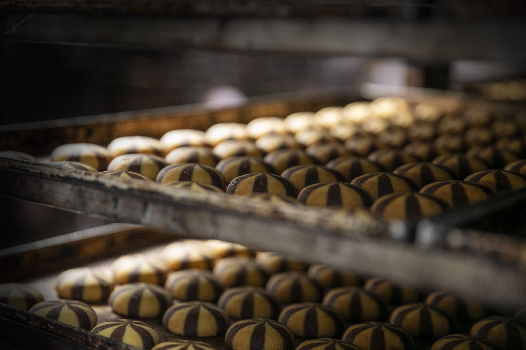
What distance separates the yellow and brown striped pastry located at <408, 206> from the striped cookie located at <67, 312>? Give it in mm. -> I'd say 314 mm.
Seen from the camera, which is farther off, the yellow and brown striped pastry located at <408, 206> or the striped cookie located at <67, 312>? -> Probably the striped cookie.
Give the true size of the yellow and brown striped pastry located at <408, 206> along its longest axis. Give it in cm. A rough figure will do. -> 5 cm, roughly.
